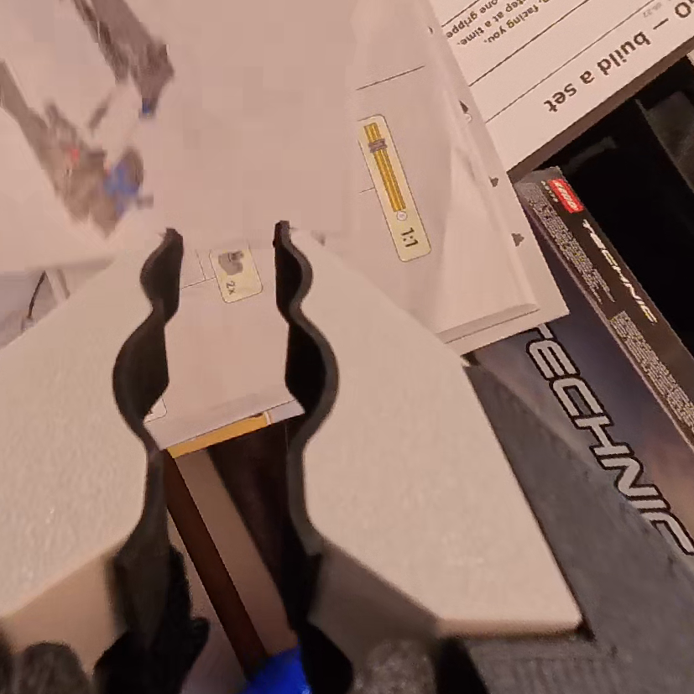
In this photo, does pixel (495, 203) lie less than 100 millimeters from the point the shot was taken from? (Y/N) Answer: N
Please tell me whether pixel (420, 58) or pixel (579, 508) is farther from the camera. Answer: pixel (420, 58)
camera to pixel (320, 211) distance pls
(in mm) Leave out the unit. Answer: 264
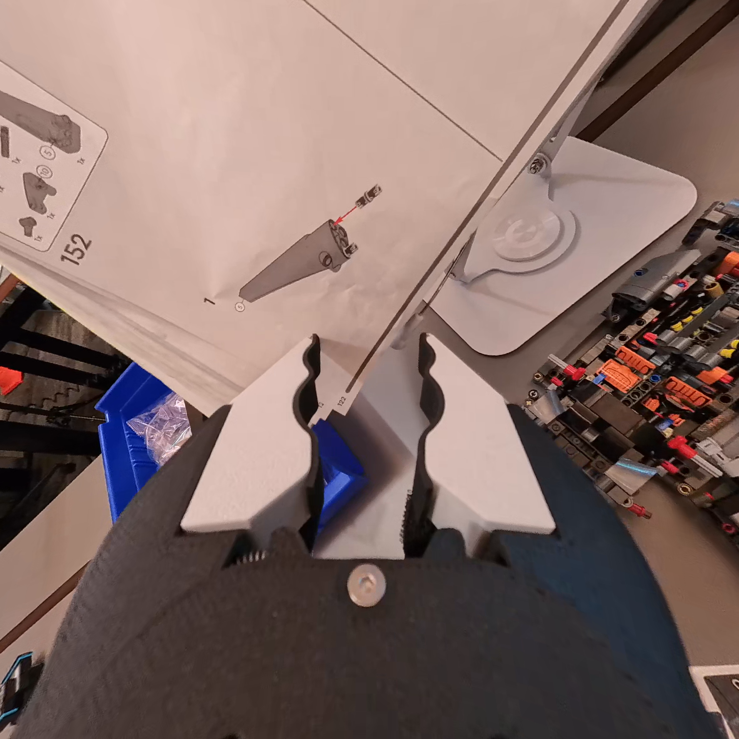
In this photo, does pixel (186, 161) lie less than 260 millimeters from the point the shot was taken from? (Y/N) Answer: Y
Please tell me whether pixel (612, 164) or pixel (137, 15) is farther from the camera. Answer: pixel (612, 164)
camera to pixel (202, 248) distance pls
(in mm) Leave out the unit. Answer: 133
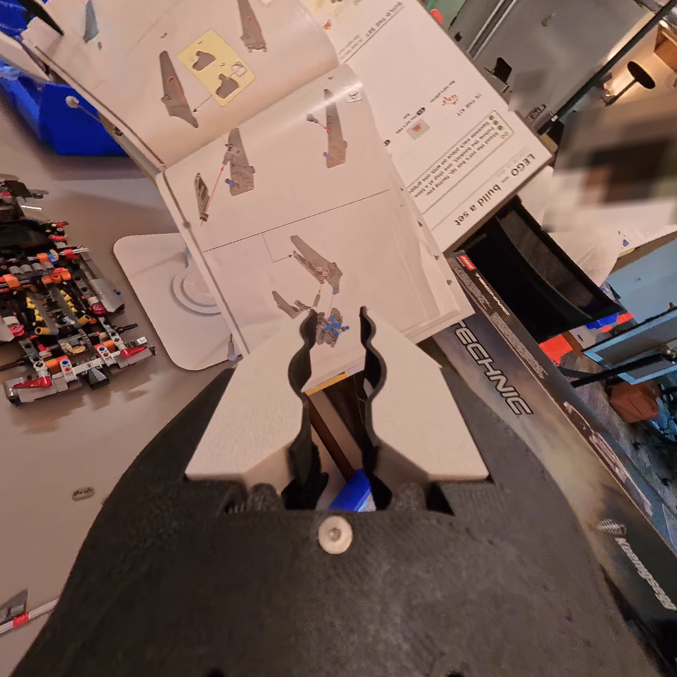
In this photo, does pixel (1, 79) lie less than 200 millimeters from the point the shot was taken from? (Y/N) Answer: N
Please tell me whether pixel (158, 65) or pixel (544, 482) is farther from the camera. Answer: pixel (158, 65)
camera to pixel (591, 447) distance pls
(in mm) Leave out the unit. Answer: 252
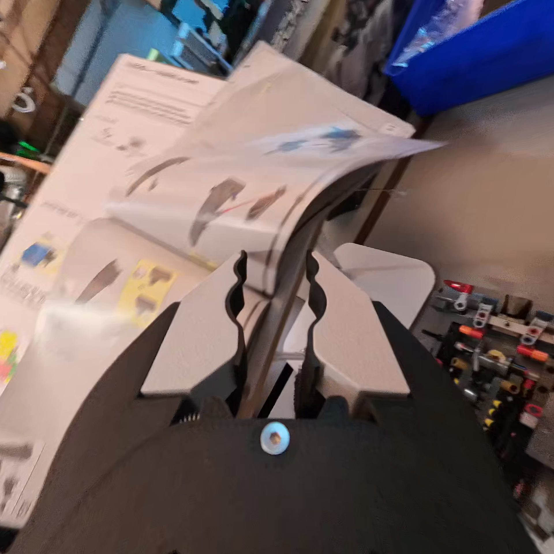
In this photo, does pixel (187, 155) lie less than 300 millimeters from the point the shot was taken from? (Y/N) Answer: Y
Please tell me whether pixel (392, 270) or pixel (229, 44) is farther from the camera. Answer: pixel (229, 44)
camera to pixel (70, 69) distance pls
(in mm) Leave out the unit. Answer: 4786
